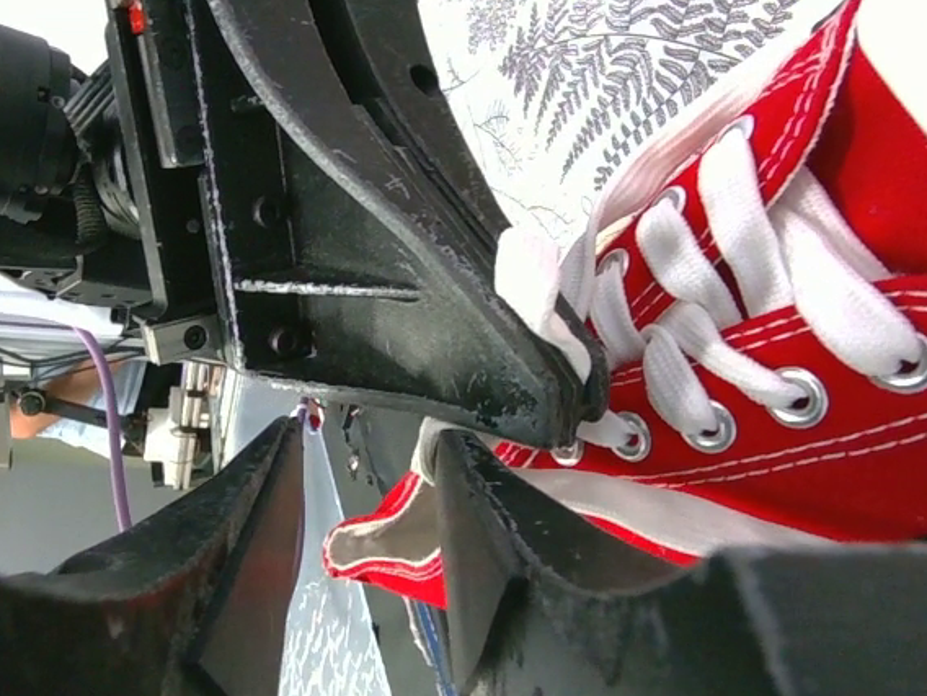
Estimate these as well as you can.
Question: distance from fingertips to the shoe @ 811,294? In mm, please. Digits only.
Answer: 85

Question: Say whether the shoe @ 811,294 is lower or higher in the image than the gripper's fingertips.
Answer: higher

